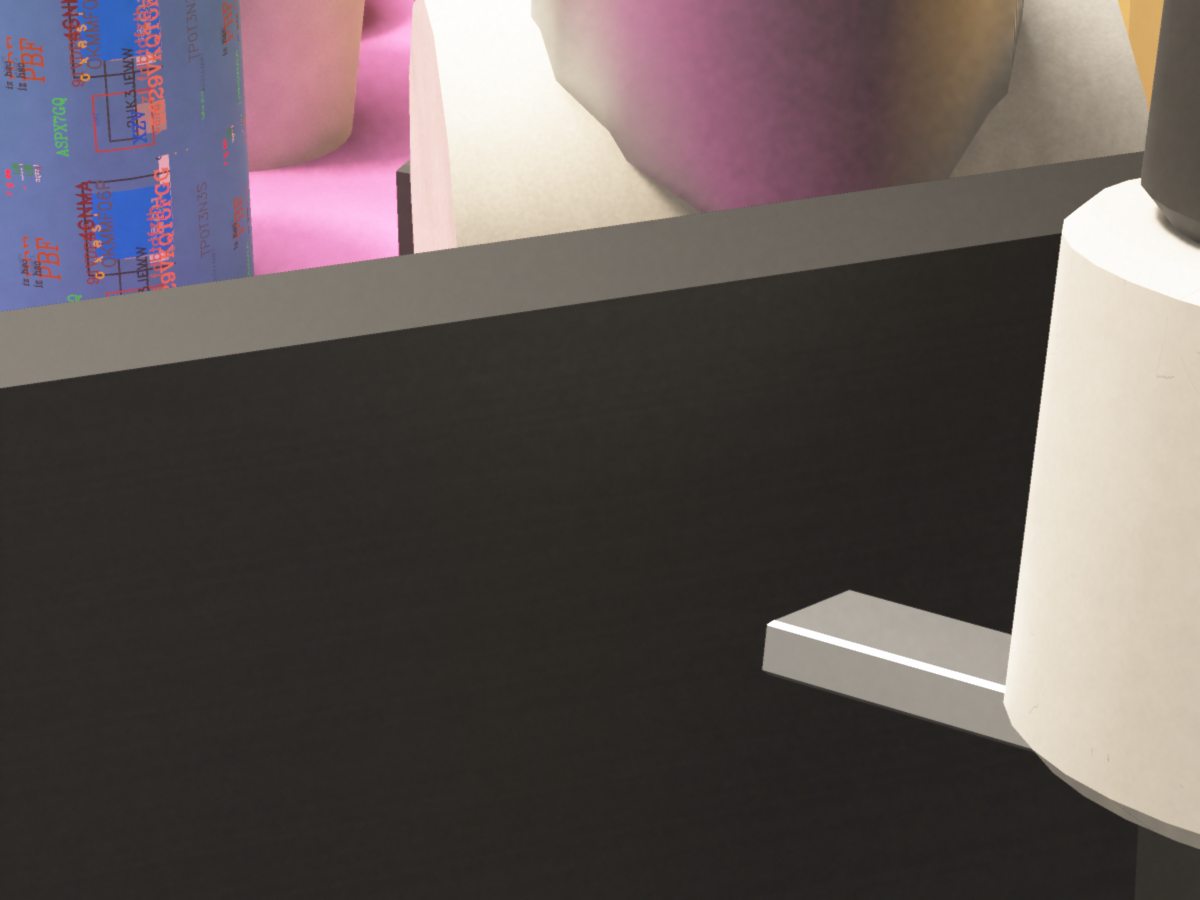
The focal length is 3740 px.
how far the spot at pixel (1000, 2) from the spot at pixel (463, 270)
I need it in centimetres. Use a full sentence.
Measured point to point, the spot at pixel (1000, 2) and the spot at pixel (463, 270) are 19.2 cm apart.
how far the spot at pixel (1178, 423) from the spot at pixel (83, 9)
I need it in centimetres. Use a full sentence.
Measured point to point, the spot at pixel (1178, 423) and the spot at pixel (83, 9) are 58.4 cm apart.
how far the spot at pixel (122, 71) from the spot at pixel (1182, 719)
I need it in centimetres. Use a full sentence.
Measured point to point, the spot at pixel (122, 71) and the spot at pixel (1182, 719) are 59.0 cm apart.
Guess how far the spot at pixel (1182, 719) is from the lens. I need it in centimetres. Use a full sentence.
From where the picture was taken, the spot at pixel (1182, 719) is about 33.5 cm away.
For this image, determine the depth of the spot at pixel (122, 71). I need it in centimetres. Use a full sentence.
Relative to the camera, the spot at pixel (122, 71) sits at a depth of 89.0 cm.
